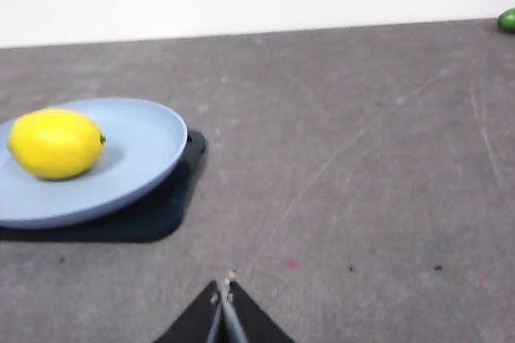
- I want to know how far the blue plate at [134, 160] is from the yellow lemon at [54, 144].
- I get 71 mm.
